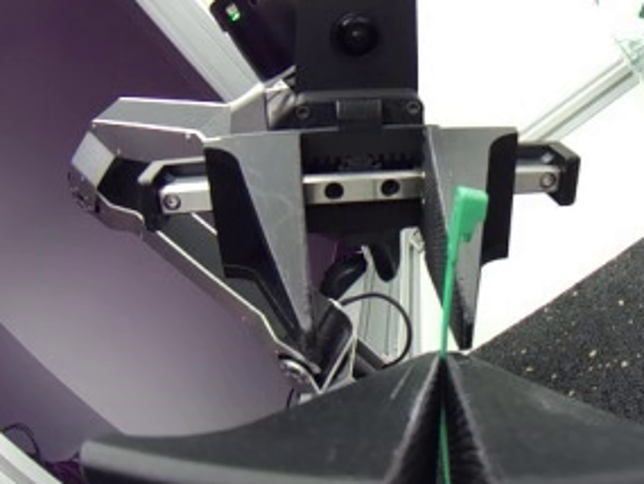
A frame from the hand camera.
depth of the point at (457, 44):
0.724m
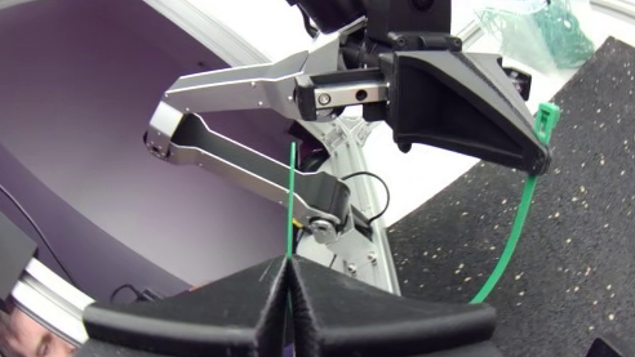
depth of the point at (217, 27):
0.600m
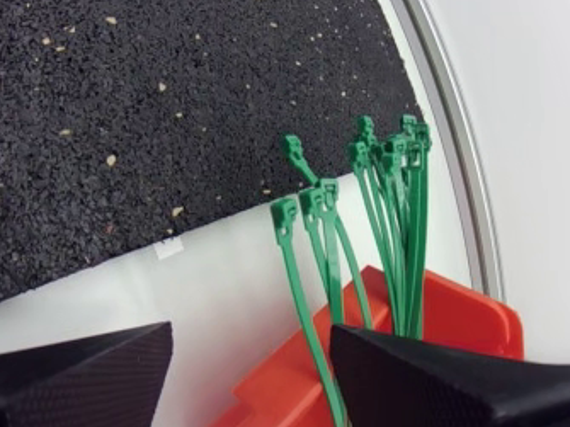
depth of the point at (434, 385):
0.064m
